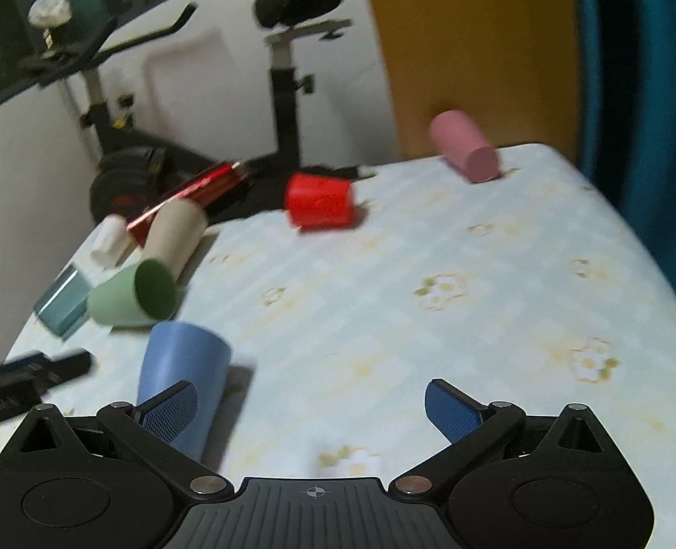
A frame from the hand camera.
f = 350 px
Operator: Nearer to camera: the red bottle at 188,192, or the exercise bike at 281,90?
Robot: The red bottle.
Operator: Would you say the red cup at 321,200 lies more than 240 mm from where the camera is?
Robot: Yes.
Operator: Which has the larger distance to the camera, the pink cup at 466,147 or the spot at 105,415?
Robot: The pink cup at 466,147.
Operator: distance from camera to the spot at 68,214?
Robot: ~941 mm.
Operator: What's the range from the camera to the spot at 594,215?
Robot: ~303 mm.
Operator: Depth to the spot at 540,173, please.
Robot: ~380 mm.
